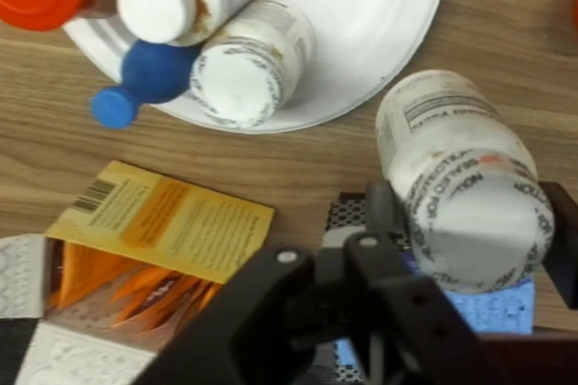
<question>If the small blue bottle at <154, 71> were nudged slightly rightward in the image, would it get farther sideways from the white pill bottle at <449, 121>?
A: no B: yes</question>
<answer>A</answer>
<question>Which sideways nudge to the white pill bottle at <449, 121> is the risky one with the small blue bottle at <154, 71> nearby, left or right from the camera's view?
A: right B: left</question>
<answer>B</answer>
